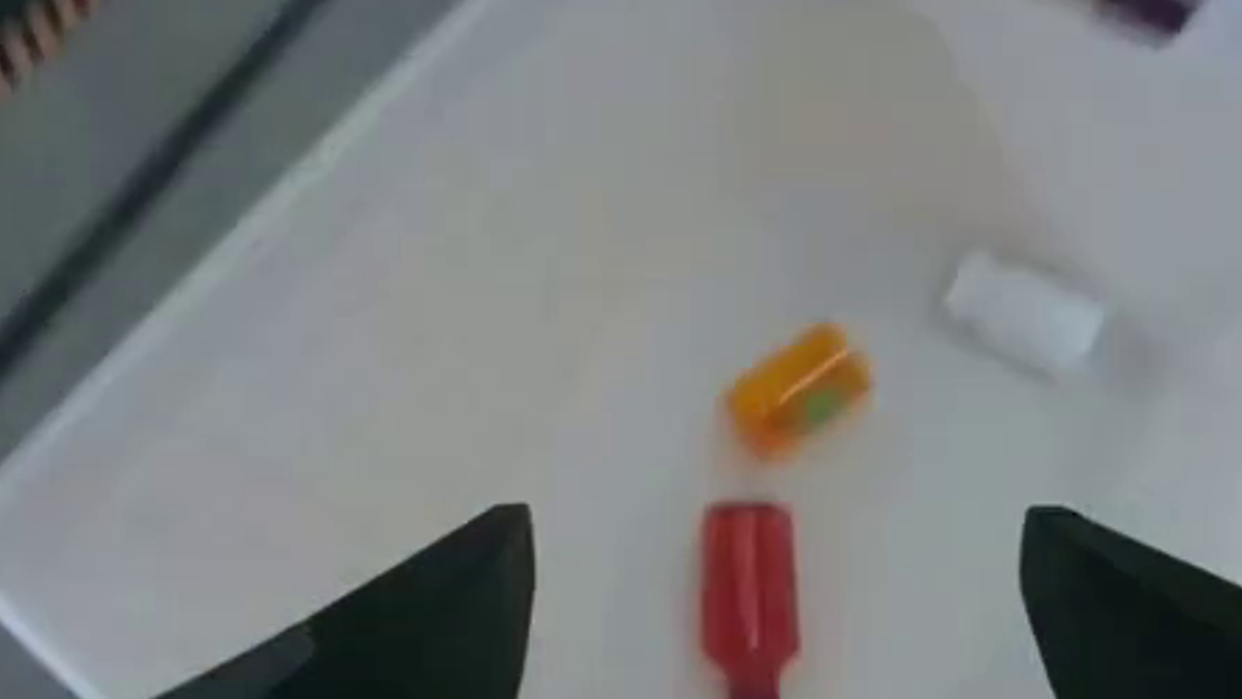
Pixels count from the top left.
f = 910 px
Could you tell me whether the roll at pixel (x=1023, y=316) would fit into a gap 2.1 cm wide?
A. No
B. Yes
Answer: A. No
How long does the roll at pixel (x=1023, y=316) measure from end to end?
A. 4 cm
B. 8 cm
C. 5 cm
Answer: B. 8 cm
How far away from the viewer does the orange bottle at pixel (x=795, y=385) sit?
A. 43 cm
B. 88 cm
C. 21 cm
D. 11 cm
Answer: A. 43 cm
Estimate the distance from the camera to the red bottle at pixel (x=744, y=605).
A. 40 cm
B. 68 cm
C. 23 cm
D. 14 cm
Answer: A. 40 cm
